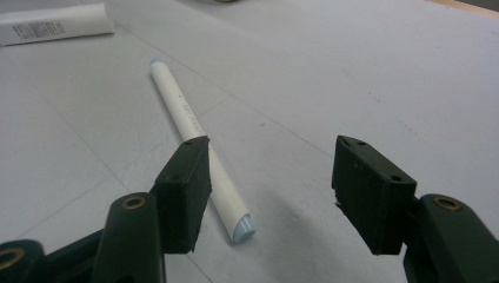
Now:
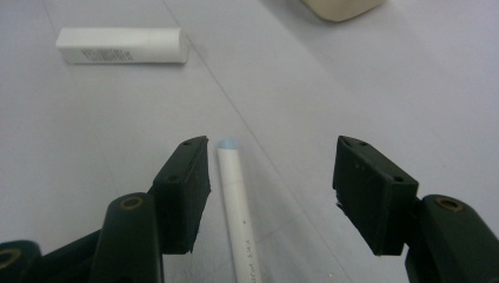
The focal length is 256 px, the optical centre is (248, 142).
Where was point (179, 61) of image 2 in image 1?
[108, 32]
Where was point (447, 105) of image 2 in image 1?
[320, 28]
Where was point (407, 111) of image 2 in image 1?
[293, 34]
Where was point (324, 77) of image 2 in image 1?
[228, 27]
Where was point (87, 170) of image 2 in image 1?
[26, 106]
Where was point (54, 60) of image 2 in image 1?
out of view
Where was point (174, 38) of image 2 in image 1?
[101, 9]
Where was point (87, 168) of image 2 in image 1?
[26, 105]
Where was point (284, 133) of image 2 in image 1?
[204, 58]
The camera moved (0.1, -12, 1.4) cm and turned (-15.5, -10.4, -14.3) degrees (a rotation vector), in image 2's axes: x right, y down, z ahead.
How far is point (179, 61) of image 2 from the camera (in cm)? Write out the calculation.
Match in image 1: (108, 32)
Lens distortion: small
Corrected for the turn = (108, 32) rotated by (15.5, 10.4, 14.3) degrees = (186, -81)
Disparity in y = -81 - 61 = -142 px
Pixels from centre = -81 - 142 = -223 px
Depth = (focal length · move down - pixels from centre · move ahead) / disparity = (256 · (-12) - (-223) · 1.4) / (-142) = (-3072 - (-312.2)) / (-142) = -2759.8 / (-142) = 19.4 cm
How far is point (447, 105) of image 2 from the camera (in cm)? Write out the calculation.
Match in image 1: (320, 28)
Lens distortion: small
Corrected for the turn = (320, 28) rotated by (15.5, 10.4, 14.3) degrees = (437, -49)
Disparity in y = -49 - 105 = -154 px
Pixels from centre = -49 - 142 = -191 px
Depth = (focal length · move down - pixels from centre · move ahead) / disparity = (256 · (-12) - (-191) · 1.4) / (-154) = (-3072 - (-267.4)) / (-154) = -2804.6 / (-154) = 18.2 cm
